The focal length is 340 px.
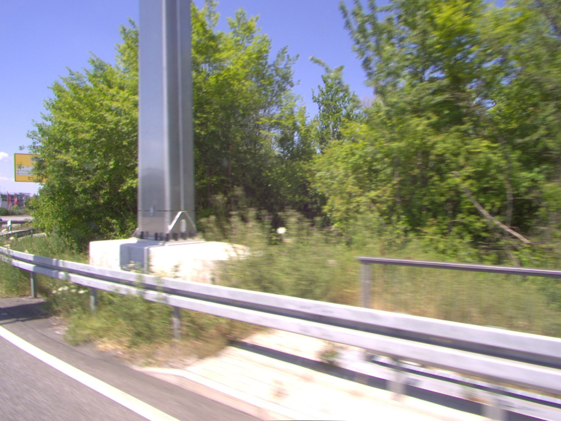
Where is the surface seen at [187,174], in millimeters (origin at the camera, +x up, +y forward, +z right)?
(758, 7821, -2067)

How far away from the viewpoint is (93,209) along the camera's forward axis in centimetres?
1269

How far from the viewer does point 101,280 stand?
4949mm

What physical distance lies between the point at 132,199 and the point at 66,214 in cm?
218

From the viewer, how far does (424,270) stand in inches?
214

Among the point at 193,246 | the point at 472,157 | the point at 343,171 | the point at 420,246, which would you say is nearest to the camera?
the point at 420,246

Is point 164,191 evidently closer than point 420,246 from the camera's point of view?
No

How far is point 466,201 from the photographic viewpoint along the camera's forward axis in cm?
778

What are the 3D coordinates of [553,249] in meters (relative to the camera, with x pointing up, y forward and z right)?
(-0.75, 6.54, 5.46)

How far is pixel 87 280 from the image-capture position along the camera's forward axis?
5.22m

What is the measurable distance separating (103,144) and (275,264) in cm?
916

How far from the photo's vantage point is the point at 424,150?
842 centimetres

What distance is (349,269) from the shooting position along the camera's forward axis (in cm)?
572

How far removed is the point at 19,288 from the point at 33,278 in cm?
49

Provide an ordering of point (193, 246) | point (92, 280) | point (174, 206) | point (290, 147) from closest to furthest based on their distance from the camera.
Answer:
point (92, 280) → point (193, 246) → point (174, 206) → point (290, 147)

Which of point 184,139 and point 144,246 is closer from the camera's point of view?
point 144,246

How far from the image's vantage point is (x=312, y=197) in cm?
1303

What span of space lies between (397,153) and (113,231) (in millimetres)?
10640

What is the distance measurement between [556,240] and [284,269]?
5398 mm

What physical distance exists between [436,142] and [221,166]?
7525 millimetres

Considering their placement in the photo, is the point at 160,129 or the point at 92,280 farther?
the point at 160,129

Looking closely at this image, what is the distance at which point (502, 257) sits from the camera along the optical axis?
7.96 metres

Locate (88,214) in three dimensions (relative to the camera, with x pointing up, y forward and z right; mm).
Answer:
(-184, 14639, -7850)
